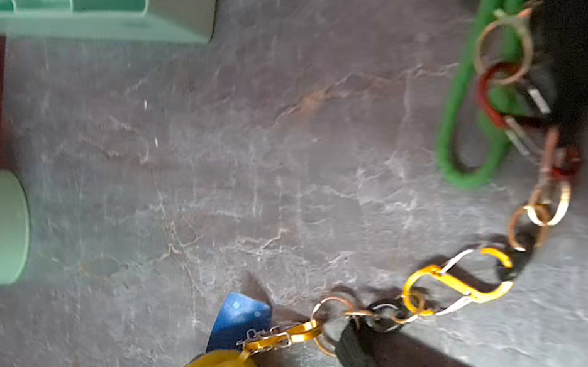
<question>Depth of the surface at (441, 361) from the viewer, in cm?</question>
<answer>Roughly 18.8 cm</answer>
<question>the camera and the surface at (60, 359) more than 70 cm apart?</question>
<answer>No</answer>
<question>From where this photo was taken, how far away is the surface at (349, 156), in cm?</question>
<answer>Roughly 23.4 cm</answer>
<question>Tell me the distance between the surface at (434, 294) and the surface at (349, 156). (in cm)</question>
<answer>Roughly 8.3 cm</answer>
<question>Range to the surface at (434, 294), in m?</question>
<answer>Roughly 0.194 m</answer>
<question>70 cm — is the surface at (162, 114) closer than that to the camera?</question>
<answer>Yes</answer>
